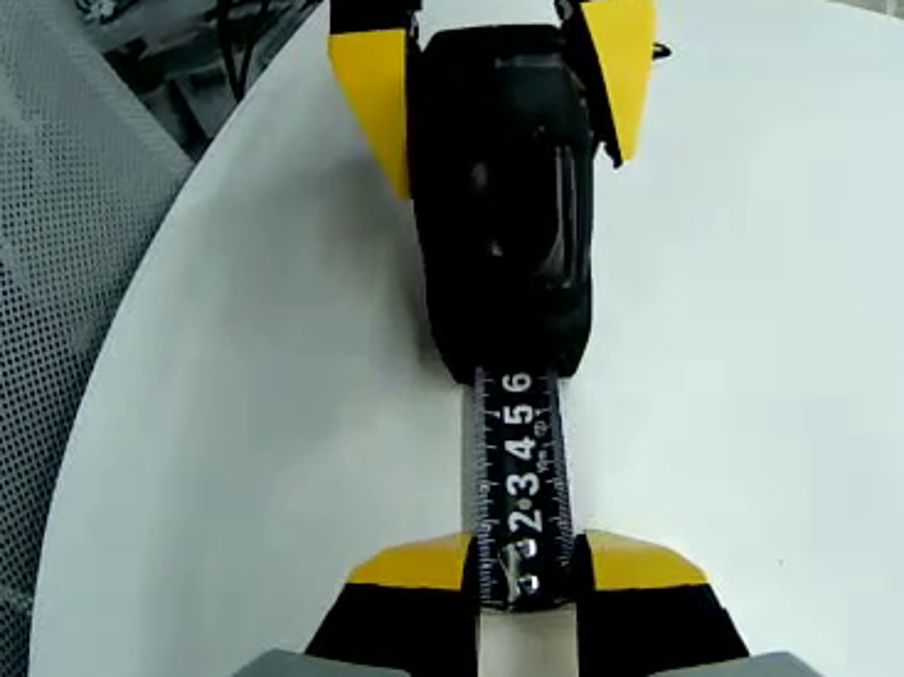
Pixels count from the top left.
1. What would you say the width of the tape measure is, in m?
Roughly 0.024 m.
